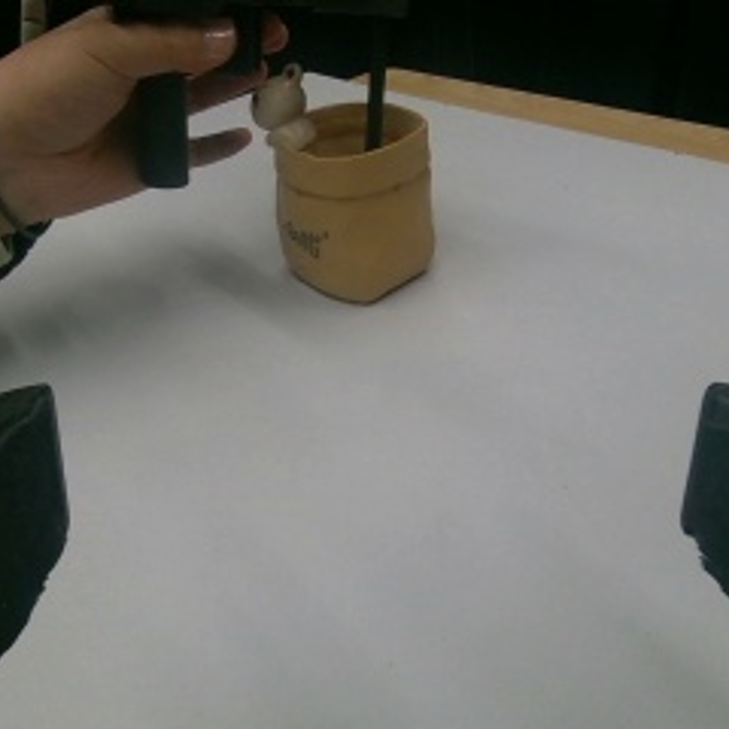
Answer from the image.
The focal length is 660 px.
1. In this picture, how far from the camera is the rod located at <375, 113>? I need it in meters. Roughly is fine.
about 0.32 m
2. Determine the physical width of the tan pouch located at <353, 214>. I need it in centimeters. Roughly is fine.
about 7 cm
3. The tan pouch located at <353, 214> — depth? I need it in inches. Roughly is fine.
about 12 in
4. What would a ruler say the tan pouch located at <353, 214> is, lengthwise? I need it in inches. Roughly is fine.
about 4 in
